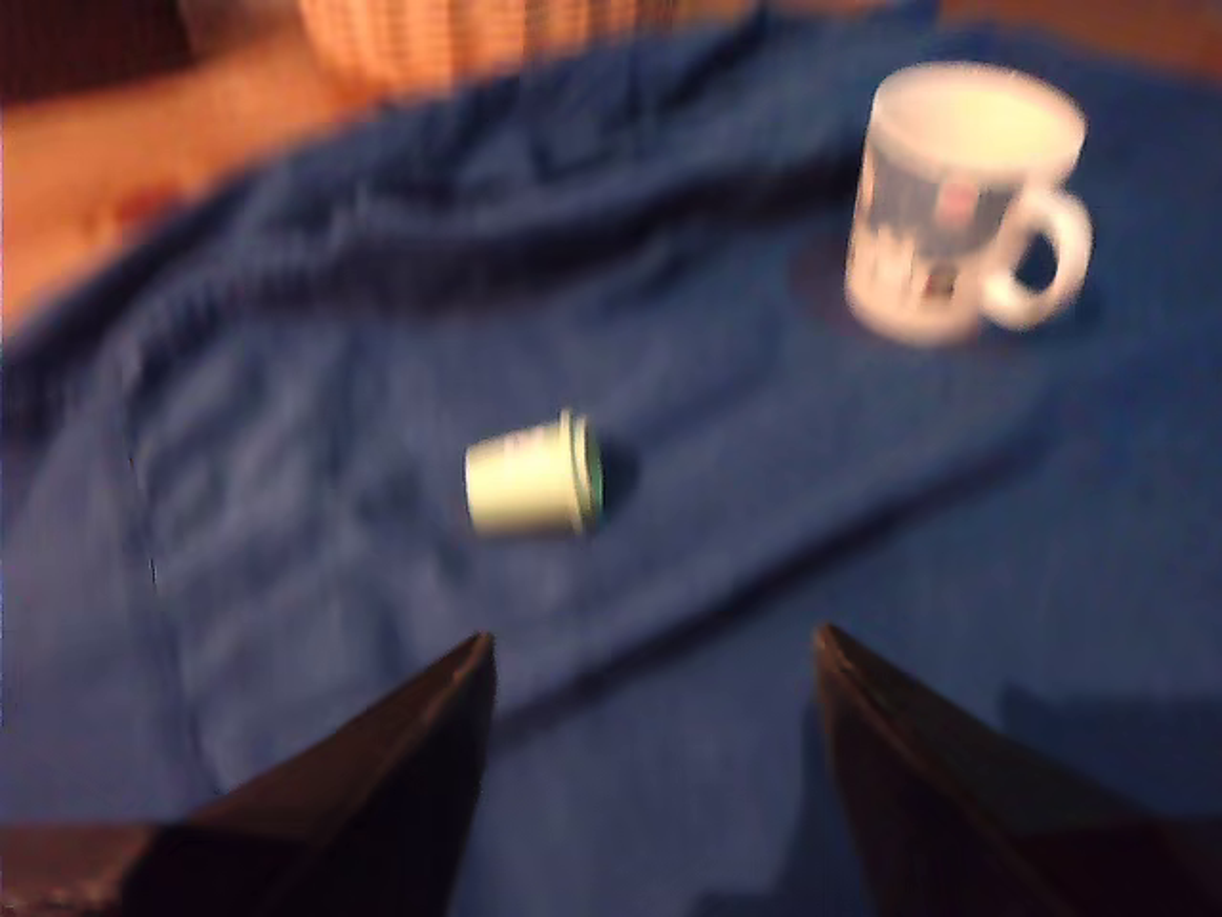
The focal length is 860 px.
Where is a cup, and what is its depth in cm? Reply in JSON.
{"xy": [974, 144], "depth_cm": 37.6}
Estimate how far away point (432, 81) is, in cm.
45.8
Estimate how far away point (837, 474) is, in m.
0.319
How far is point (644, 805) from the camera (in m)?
0.242
